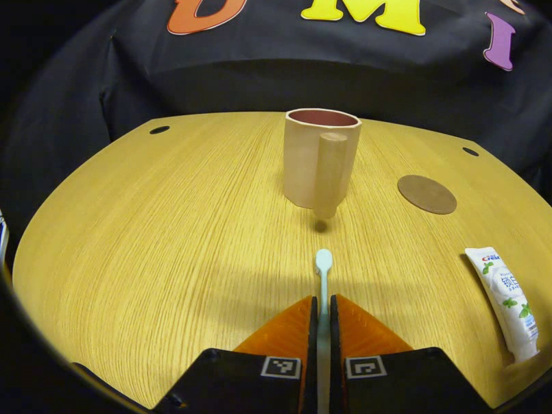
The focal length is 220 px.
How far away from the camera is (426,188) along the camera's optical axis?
0.235 m

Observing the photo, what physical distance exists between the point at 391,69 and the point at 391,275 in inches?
21.88

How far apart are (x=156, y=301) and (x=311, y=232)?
150 millimetres

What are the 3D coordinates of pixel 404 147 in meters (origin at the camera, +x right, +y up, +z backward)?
(0.236, 0.131, -0.346)

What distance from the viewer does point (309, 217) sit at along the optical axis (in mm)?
204

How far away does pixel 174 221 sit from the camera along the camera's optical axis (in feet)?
0.680

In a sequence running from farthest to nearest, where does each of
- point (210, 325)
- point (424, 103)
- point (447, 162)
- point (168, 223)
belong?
point (424, 103), point (447, 162), point (168, 223), point (210, 325)

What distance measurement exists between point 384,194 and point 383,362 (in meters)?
0.212

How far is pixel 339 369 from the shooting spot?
0.206 feet

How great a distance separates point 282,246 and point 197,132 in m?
0.365

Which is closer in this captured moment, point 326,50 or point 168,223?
point 168,223

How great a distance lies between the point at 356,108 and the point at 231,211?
47.0cm

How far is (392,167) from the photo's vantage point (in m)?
0.280

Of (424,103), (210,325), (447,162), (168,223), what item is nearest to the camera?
(210,325)

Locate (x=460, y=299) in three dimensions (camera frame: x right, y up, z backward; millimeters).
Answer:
(144, -88, -115)

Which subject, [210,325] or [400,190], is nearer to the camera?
[210,325]

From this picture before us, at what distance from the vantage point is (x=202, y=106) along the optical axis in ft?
1.754

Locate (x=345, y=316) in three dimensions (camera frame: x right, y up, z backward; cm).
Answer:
(3.6, -7.1, -10.5)

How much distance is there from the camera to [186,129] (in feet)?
1.447

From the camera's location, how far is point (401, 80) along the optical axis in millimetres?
410

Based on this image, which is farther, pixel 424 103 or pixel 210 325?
pixel 424 103

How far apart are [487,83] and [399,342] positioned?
785 mm

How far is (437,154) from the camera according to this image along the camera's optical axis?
331 millimetres
